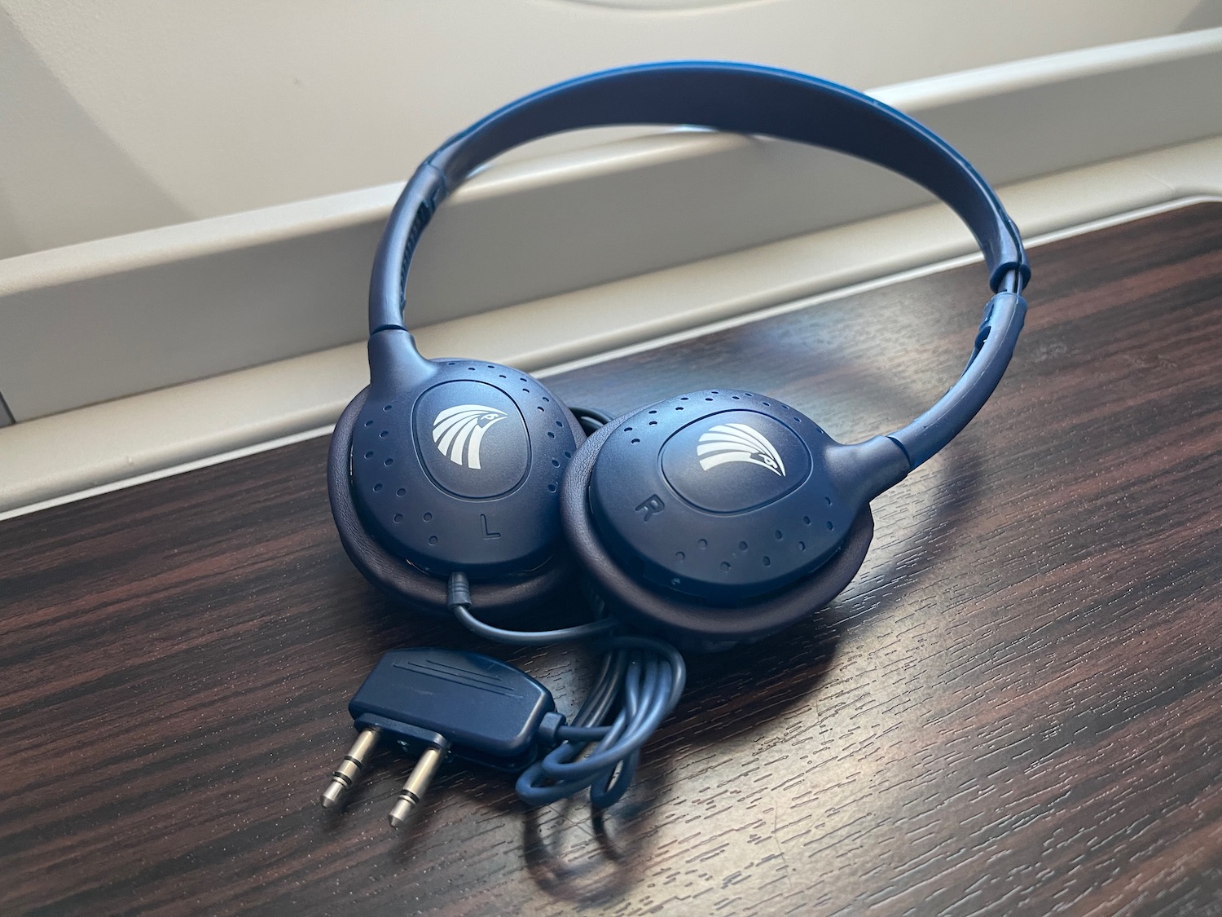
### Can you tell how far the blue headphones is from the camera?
28.1 centimeters.

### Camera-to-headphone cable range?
27.6 centimeters.

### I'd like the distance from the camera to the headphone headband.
37.9 centimeters.

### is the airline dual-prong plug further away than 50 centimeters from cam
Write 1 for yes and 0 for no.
0

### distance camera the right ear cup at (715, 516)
27.5 centimeters.

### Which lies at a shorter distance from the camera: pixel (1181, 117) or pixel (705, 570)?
Pixel (705, 570).

